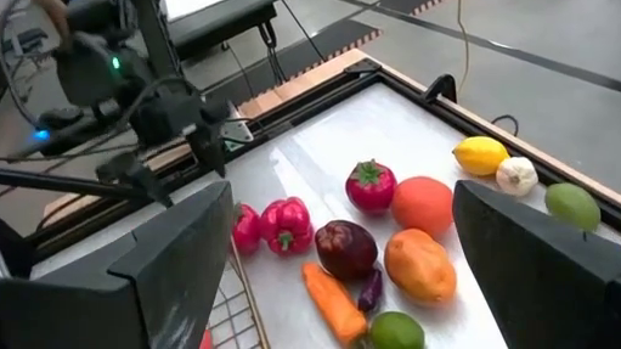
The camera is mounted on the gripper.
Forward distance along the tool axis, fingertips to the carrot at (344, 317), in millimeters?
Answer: 226 mm or so.
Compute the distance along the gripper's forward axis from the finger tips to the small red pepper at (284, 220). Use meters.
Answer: 0.350 m ahead.
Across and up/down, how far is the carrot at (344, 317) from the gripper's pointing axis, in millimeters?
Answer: The alignment correction needed for the carrot at (344, 317) in the gripper's frame is 27 mm to the right and 275 mm down.
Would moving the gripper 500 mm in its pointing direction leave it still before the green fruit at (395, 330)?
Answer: No
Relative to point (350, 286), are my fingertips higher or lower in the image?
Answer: The fingertips are higher in the image.
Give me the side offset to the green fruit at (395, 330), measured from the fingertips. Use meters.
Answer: My estimate is 0.074 m to the right.
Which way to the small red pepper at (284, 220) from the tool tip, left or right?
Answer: The small red pepper at (284, 220)? left.
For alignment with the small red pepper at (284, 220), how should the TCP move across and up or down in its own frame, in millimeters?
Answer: Move the gripper 43 mm to the left and 234 mm down.
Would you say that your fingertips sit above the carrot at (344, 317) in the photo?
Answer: Yes.
